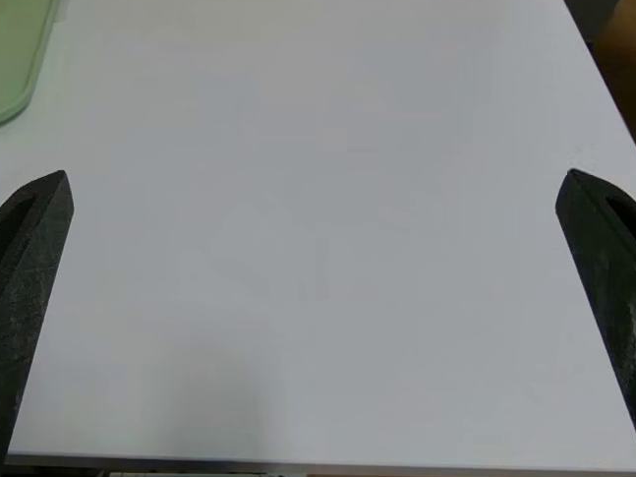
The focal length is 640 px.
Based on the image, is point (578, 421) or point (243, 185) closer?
point (578, 421)

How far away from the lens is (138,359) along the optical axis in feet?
0.94

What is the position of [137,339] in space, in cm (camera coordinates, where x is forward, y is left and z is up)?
(29.2, 8.5, -4.7)

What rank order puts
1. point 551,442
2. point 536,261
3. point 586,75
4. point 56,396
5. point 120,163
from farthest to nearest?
point 586,75 → point 536,261 → point 120,163 → point 551,442 → point 56,396

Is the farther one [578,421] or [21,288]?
[578,421]

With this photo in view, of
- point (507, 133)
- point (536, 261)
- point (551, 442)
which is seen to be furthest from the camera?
point (507, 133)

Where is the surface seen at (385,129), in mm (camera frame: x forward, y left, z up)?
(412, -42, 70)

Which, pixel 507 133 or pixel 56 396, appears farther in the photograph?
pixel 507 133

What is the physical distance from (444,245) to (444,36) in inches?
7.67

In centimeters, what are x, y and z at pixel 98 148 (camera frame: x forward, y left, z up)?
(34.9, 12.4, 5.1)

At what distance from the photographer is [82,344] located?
0.930 ft

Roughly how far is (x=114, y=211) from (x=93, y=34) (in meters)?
0.14

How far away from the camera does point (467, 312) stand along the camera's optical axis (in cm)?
34.6

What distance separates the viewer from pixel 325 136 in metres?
0.40

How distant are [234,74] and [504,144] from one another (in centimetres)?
18.3

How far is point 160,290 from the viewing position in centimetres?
30.9

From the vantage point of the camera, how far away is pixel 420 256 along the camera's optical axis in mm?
360

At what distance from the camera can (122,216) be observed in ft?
1.07

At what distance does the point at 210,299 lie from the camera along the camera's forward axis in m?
0.31

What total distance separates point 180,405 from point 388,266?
0.14 metres

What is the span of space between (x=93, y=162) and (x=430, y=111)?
22.1 centimetres

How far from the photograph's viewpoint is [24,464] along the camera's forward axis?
26.2cm

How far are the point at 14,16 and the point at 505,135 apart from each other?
0.33m
